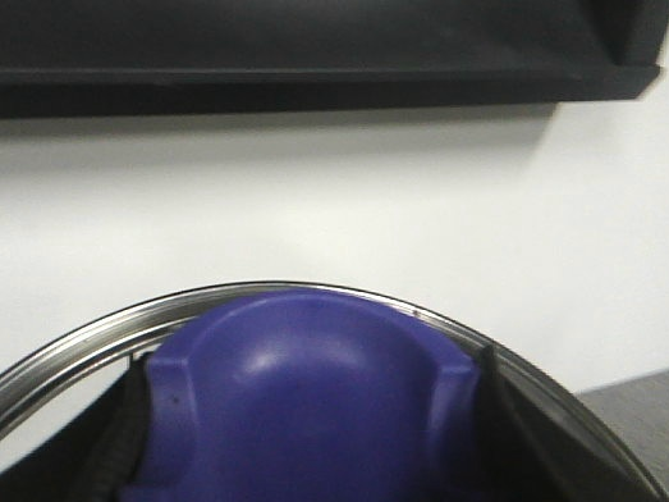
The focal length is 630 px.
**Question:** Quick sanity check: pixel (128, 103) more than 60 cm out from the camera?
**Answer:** no

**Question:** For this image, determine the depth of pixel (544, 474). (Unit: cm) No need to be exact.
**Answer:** 9

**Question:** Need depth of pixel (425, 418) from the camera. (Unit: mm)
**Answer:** 110

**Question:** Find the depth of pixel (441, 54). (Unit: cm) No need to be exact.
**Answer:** 36

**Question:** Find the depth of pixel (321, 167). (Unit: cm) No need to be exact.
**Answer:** 42

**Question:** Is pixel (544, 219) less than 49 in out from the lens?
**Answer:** yes

